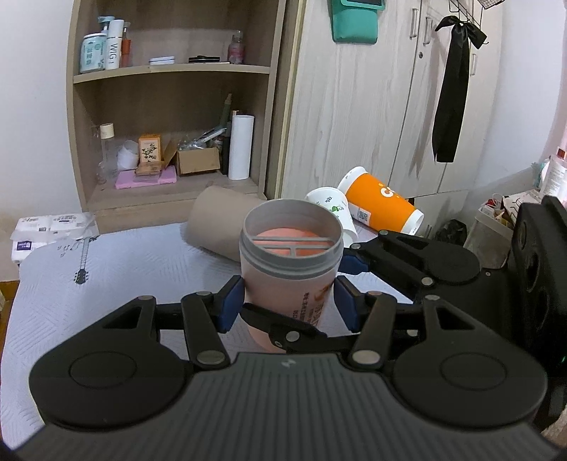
Which is further off, the table located at column 117, row 269 or the white roll located at column 241, row 147? Answer in JSON.

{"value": "white roll"}

I'm trying to tell which is farther from the camera, the point at column 301, row 42 or the point at column 459, row 130. Answer in JSON.

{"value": "point at column 459, row 130"}

Which one is deeper in the image, the point at column 282, row 289 or the cardboard box located at column 198, row 160? Answer in JSON.

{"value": "cardboard box located at column 198, row 160"}

More than 100cm between the camera and the point at column 397, row 98? Answer in JSON.

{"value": false}

Please tell me the depth of the point at column 270, row 44 as seen from the camera. In centimeters, please. Answer in JSON.

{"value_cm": 53.2}

how far away is the point at column 142, row 13 from the camera in this shot
In centimeters, please. Answer in JSON.

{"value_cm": 52.0}

